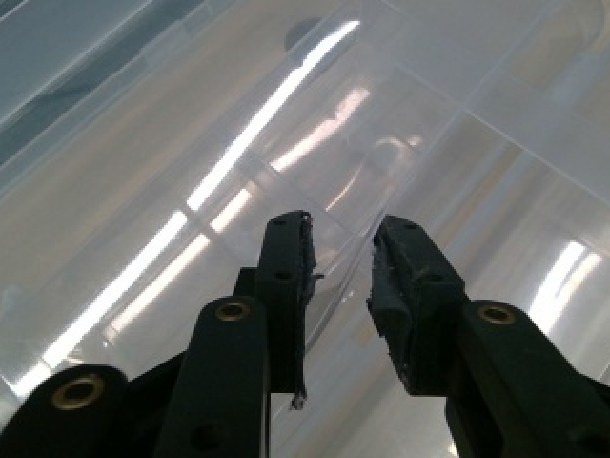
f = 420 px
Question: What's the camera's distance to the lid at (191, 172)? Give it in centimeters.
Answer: 29.3 centimeters

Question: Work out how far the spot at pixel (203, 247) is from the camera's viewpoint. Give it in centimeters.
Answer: 27.5 centimeters

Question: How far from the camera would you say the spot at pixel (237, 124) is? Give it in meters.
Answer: 0.303 meters

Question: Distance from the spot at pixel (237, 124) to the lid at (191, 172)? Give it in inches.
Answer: 1.9 inches

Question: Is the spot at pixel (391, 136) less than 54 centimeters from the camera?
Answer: Yes

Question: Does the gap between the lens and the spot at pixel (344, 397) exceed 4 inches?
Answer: Yes

